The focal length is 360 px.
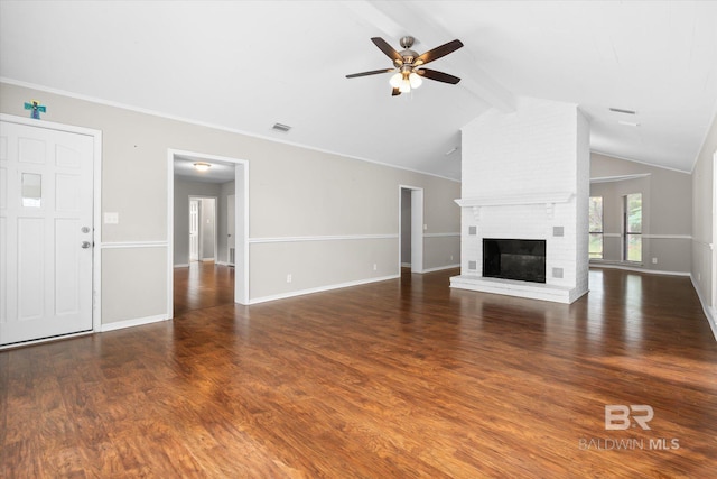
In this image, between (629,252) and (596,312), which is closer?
(596,312)

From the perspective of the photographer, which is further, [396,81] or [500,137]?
[500,137]

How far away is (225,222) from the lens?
11.0 m

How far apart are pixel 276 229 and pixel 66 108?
115 inches

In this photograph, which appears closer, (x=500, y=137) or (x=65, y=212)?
(x=65, y=212)

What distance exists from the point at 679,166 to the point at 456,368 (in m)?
8.10

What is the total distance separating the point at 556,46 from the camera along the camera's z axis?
11.3 ft

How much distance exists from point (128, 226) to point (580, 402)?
15.4ft

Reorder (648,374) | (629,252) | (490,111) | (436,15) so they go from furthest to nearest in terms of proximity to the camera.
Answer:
(629,252), (490,111), (436,15), (648,374)

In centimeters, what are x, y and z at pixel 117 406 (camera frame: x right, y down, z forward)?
(-155, 107, 231)

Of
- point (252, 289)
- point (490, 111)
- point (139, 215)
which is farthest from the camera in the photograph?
point (490, 111)

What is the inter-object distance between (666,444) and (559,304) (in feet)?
12.3

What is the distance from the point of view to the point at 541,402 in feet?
7.69

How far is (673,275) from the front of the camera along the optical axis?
8.26 m

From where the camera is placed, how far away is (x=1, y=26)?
296 centimetres

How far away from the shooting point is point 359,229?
7.28m

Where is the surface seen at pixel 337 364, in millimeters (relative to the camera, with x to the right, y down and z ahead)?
(-175, 1049, 3047)

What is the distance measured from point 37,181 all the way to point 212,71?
208cm

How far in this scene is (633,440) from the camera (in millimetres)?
1922

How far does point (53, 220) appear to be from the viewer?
371cm

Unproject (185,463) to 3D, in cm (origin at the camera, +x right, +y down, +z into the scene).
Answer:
(-84, 108, 175)

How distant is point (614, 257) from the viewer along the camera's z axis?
390 inches

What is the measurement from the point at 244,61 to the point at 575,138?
495 cm
